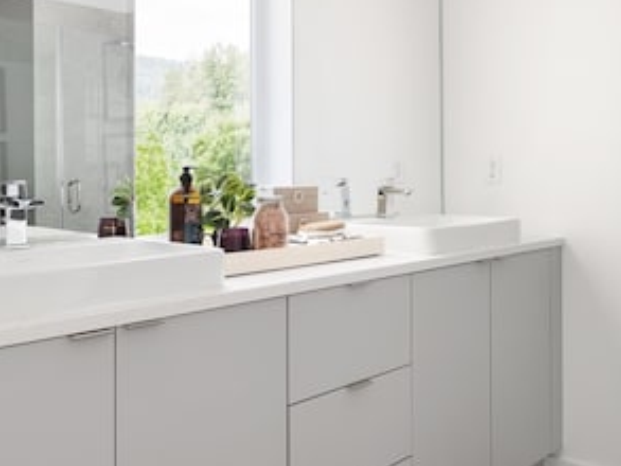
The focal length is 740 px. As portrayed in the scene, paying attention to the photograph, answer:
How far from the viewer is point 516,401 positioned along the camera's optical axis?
8.30ft

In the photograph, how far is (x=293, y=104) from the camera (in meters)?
2.51

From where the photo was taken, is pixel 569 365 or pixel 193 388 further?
pixel 569 365

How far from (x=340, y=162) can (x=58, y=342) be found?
59.6 inches

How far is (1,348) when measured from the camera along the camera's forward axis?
1.26 meters

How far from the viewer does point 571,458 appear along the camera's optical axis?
2.77 meters

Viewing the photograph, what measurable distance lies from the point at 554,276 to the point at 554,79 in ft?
2.41

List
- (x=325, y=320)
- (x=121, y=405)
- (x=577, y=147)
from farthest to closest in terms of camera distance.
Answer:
1. (x=577, y=147)
2. (x=325, y=320)
3. (x=121, y=405)

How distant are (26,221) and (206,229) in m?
0.47

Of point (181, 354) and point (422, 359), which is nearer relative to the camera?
point (181, 354)

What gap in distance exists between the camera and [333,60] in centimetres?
264

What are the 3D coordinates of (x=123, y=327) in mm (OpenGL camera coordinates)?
(-339, -170, -1417)

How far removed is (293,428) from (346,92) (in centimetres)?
136

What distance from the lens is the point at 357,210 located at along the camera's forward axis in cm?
277

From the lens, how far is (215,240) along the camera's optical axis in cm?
199

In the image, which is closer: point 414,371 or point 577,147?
point 414,371

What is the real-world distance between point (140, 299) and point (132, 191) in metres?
0.67

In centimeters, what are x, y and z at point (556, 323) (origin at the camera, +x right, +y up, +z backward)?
(92, -33, -274)

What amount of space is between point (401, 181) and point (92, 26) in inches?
53.5

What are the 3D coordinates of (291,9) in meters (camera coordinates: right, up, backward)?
(-0.06, 0.76, -2.49)

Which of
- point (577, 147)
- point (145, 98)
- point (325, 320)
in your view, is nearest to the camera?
point (325, 320)

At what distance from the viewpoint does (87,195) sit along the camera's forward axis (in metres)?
2.00

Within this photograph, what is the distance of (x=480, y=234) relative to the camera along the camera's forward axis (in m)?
2.35
